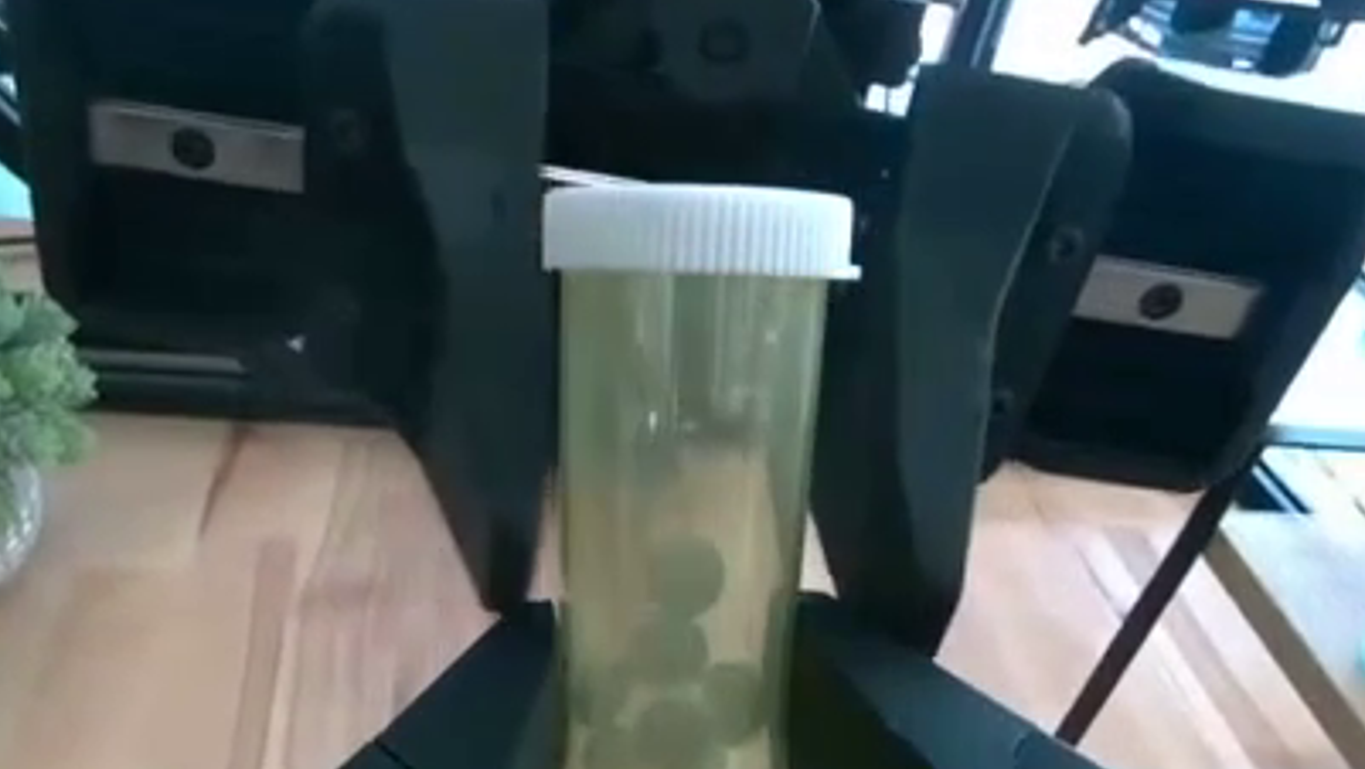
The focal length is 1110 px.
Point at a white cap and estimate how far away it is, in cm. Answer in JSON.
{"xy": [631, 229], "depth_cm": 8.9}
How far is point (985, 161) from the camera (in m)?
0.13
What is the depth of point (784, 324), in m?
0.09
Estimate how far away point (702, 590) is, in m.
0.09
